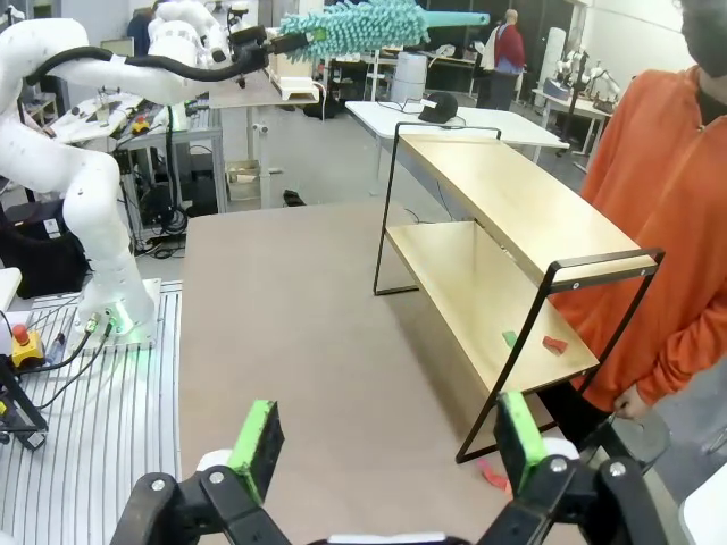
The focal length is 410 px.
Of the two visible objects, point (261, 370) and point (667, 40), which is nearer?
point (261, 370)

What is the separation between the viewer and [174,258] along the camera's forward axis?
230.5 centimetres

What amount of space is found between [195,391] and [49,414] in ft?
1.345

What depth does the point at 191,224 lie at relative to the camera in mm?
1010

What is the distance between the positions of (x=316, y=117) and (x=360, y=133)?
2.615 ft

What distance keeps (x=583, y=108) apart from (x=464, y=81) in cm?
354.5

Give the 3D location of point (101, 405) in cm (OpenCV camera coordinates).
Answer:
(-54.2, 25.8, 70.5)

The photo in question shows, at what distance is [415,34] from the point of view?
68.0 cm

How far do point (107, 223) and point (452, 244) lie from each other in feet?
2.186

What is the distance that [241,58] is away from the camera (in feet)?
2.145

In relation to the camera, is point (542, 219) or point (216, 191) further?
point (216, 191)

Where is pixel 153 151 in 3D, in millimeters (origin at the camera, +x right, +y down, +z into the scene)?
(-1421, -892, 2451)

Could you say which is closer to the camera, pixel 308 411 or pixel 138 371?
pixel 308 411

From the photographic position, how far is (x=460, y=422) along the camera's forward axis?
0.615m

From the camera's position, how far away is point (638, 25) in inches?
168.93

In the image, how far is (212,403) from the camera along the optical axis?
1.981 ft

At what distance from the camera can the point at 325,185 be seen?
327.7 cm

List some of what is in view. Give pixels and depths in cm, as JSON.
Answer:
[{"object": "shelf", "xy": [500, 228], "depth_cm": 41.9}]
